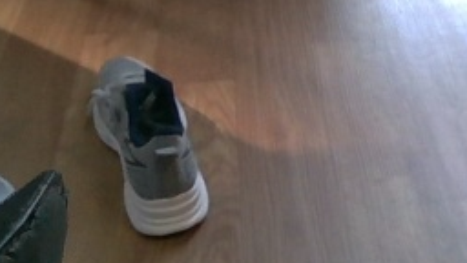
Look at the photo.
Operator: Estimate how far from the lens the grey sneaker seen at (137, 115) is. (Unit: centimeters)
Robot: I'd estimate 70.4 centimeters.
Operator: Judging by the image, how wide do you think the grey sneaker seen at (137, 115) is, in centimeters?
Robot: Around 7.0 centimeters, I'd say.
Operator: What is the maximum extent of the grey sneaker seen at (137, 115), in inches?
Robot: It comes to about 7.8 inches.
